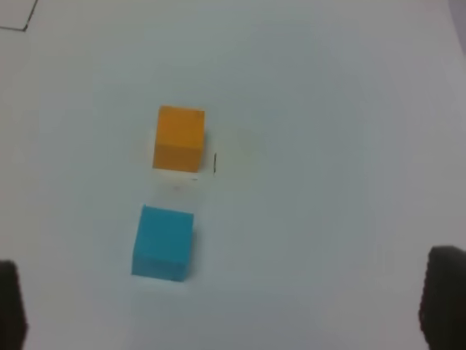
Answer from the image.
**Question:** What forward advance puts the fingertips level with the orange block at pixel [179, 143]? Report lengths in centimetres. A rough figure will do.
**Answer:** 29

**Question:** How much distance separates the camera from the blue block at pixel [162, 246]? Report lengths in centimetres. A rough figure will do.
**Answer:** 37

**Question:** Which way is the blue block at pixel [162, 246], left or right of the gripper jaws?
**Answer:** left

